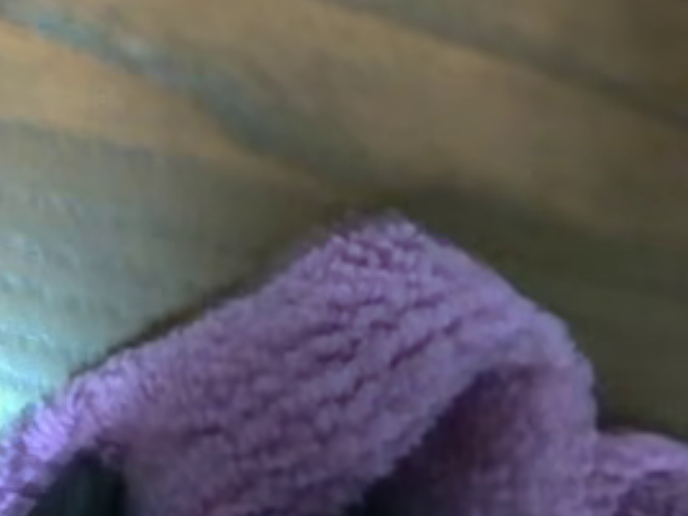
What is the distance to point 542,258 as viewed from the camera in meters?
0.104

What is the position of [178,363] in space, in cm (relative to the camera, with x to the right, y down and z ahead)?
(-1.9, 1.2, 9.4)

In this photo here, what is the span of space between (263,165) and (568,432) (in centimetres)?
4.5

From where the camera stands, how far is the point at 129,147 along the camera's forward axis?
0.322 ft

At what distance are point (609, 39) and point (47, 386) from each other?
0.079m

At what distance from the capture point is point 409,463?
9.8 cm

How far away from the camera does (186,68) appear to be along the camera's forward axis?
0.099 m

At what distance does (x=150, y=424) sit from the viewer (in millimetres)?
93

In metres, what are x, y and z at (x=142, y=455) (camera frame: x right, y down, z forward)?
(-0.023, 0.022, 0.093)

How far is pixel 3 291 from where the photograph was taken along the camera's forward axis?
0.319 feet

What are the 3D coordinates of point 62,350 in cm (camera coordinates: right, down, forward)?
(-3.4, 1.1, 9.8)

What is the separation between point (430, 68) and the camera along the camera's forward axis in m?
0.101

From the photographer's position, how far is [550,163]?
10.3cm

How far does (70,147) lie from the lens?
9.7 centimetres

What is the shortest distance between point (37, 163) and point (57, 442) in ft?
0.111

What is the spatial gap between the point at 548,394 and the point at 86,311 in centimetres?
5.4

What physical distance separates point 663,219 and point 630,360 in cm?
1.7
